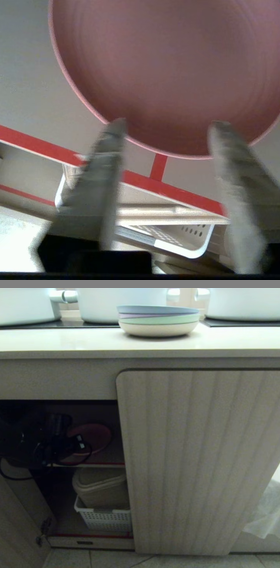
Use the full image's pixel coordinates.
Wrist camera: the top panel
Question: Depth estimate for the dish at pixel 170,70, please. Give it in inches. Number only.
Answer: 7.7

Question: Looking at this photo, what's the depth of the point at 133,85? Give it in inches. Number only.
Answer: 7.4

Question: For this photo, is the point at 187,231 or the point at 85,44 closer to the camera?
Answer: point at 85,44

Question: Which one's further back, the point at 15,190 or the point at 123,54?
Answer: point at 15,190

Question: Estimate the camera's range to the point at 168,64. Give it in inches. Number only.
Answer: 7.7

